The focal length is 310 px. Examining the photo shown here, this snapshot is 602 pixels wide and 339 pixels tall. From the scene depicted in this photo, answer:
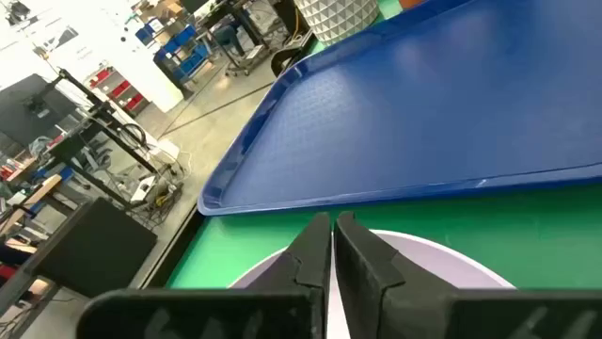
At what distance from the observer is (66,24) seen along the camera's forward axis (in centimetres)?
487.6

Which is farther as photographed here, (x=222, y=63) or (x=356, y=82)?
(x=222, y=63)

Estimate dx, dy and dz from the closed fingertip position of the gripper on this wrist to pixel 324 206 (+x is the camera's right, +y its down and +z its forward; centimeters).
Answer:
(0.8, 1.1, 15.5)

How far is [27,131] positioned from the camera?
2.814m

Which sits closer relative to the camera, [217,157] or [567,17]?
[567,17]

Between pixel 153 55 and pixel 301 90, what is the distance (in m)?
6.115

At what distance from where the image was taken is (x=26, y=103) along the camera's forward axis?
2.854 m

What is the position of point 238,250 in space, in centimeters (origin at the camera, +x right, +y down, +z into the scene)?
(-6.8, 8.2, 31.6)

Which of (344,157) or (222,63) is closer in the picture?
(344,157)

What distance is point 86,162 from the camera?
362.0 centimetres

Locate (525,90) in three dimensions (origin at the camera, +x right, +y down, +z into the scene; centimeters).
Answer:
(17.4, -6.4, 23.7)

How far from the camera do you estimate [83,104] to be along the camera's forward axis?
3242mm

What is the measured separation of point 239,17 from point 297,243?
5.750 metres

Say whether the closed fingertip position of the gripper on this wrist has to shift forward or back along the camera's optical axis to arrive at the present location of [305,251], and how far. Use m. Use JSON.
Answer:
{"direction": "back", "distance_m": 0.036}

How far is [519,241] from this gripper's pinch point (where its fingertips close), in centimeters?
12.5

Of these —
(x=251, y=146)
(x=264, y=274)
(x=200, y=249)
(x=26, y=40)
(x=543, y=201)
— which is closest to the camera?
(x=264, y=274)

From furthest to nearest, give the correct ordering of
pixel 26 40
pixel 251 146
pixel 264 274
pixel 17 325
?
pixel 26 40
pixel 17 325
pixel 251 146
pixel 264 274

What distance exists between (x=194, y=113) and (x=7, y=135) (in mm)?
2720

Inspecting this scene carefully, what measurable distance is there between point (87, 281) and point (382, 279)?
2.791 metres

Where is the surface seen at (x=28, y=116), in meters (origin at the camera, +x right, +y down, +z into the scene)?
(-2.592, -0.528, 2.842)

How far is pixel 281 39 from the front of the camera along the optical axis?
5164 mm

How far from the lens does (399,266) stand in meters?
0.066

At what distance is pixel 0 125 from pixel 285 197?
3554 mm

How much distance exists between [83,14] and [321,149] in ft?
21.022

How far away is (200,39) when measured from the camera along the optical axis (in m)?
5.676

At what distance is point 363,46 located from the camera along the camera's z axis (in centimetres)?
49.4

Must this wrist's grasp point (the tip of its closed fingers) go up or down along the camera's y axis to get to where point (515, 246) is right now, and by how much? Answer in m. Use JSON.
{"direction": "down", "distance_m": 0.022}
